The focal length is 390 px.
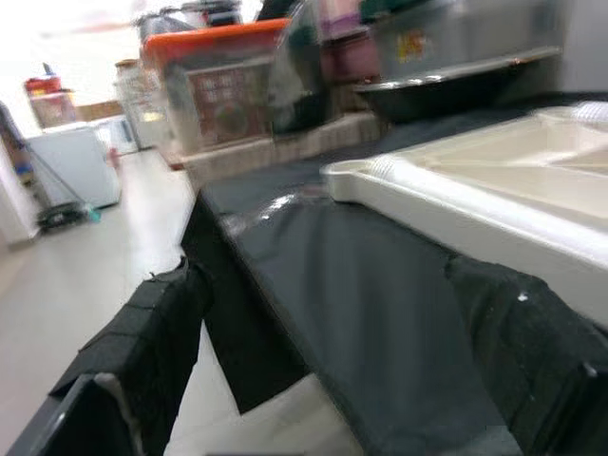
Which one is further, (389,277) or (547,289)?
(389,277)

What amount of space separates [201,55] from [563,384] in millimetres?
1039

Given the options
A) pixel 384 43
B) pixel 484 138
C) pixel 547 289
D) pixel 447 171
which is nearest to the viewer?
pixel 547 289

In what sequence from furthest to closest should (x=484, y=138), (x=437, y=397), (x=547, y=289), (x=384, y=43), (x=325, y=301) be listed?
(x=384, y=43) > (x=484, y=138) > (x=325, y=301) > (x=437, y=397) > (x=547, y=289)

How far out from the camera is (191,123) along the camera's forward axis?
3.224 ft

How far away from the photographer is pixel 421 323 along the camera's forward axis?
24.2 centimetres

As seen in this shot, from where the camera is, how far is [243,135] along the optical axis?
102.6cm

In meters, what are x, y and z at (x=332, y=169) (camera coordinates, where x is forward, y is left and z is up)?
(0.482, -0.027, 0.071)

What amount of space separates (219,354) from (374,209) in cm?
55.5

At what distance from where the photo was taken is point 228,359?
32.12 inches

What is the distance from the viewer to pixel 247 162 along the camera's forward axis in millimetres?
1010

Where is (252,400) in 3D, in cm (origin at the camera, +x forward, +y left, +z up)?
(88.0, 13.5, -39.2)

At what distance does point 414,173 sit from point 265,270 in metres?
0.165

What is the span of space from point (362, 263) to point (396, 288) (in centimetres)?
4.8

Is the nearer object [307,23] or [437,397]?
[437,397]

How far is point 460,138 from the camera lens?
1.668 ft

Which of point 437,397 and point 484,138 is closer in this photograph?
point 437,397

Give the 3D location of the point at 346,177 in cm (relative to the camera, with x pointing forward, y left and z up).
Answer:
(44.1, -3.9, 5.7)

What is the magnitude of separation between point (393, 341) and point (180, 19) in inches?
46.16

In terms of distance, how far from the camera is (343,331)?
0.249 m

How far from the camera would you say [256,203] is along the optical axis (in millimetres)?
517

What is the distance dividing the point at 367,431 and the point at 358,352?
53mm

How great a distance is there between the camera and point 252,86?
1.003 m
